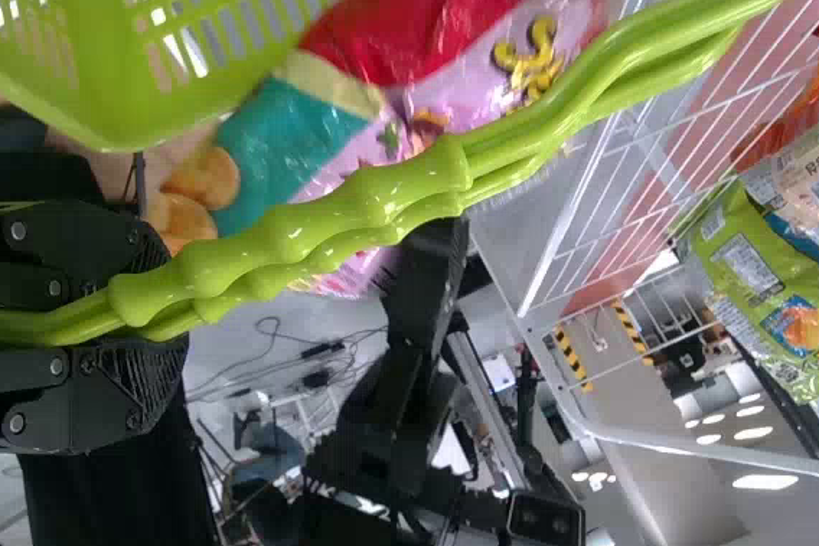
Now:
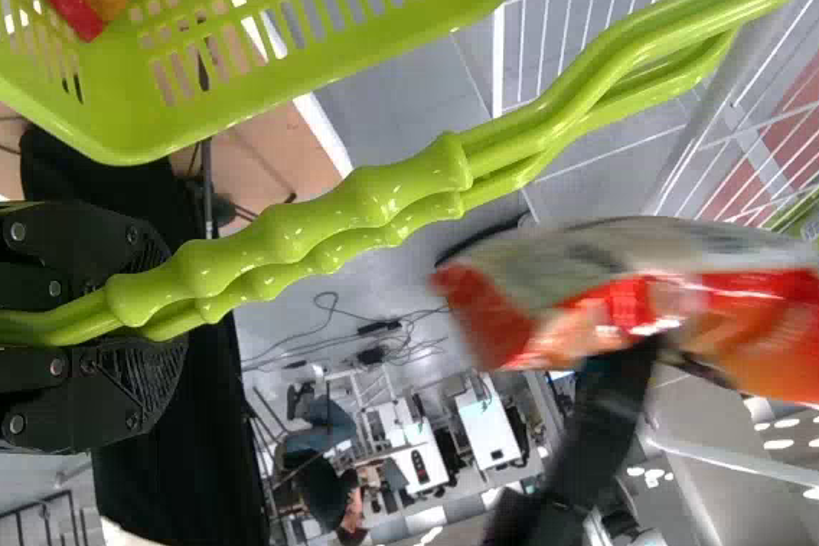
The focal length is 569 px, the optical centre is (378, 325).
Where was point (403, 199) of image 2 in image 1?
moved
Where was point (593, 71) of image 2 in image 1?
moved
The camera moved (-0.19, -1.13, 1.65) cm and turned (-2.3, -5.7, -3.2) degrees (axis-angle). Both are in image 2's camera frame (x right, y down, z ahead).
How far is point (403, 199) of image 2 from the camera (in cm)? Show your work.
In image 1: it moved, so can't triangulate
Depth by eye ≈ 14.0 cm
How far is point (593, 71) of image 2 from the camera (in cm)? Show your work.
In image 1: it moved, so can't triangulate
Depth by eye ≈ 14.6 cm
